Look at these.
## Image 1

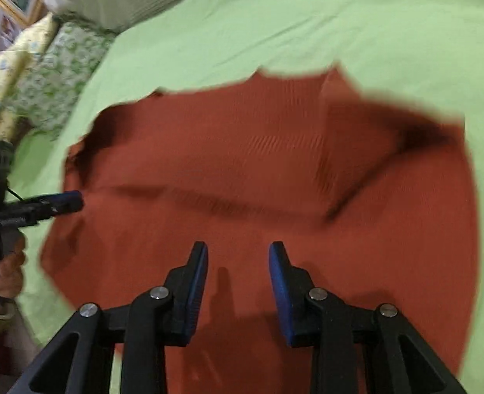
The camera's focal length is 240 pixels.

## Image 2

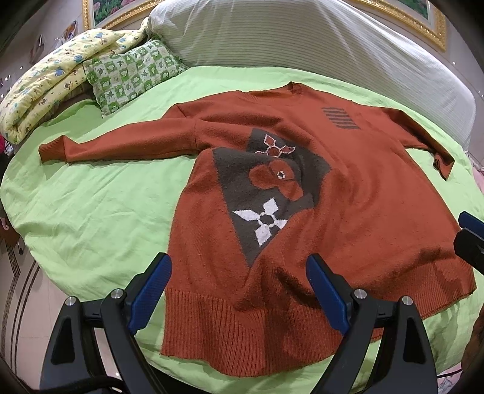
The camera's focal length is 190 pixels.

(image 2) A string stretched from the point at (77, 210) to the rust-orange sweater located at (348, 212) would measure 449 millimeters.
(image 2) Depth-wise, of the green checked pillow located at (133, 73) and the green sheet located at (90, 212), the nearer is the green sheet.
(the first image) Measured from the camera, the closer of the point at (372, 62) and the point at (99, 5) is the point at (372, 62).
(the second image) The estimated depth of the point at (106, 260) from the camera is 191 millimeters.
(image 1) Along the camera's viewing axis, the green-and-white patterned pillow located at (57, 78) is 505 millimeters out.
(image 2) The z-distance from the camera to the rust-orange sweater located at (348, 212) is 234 millimeters.
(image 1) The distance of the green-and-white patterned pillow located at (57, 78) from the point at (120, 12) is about 297 millimeters.
